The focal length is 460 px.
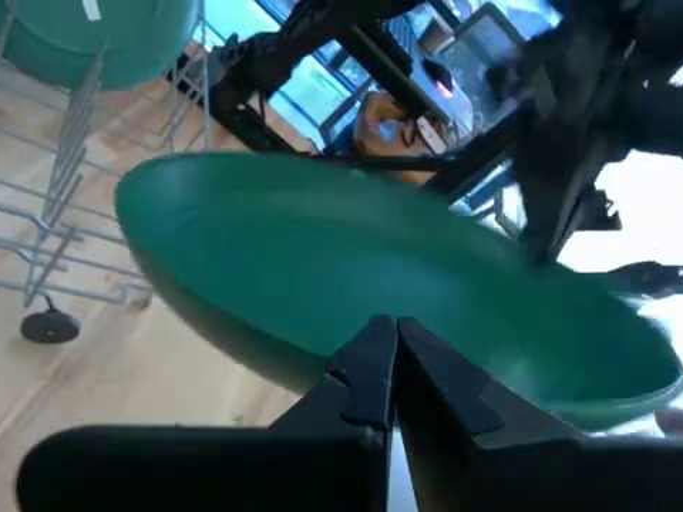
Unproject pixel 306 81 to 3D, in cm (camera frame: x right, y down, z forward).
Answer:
(-22.4, -111.5, 295.3)

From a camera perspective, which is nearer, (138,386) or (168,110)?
(138,386)

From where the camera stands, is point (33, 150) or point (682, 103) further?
point (33, 150)

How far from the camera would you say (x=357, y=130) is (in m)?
1.502

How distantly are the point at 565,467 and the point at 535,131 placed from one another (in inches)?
11.74

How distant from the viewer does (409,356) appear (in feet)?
0.283

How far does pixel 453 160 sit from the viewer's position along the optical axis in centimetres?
75.4

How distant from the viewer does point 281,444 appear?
0.035 meters

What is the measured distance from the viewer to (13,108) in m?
0.517

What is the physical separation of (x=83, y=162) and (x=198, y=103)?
0.281 metres

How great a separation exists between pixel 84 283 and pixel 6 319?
79 millimetres

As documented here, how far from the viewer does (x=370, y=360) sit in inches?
3.16

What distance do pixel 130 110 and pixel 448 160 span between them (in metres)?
0.490

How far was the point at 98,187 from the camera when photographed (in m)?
0.539

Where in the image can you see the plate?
[376,270]

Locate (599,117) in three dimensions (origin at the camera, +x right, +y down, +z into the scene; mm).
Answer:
(170, -92, 304)

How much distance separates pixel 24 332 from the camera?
0.384 m

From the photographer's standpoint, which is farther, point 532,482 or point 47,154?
point 47,154
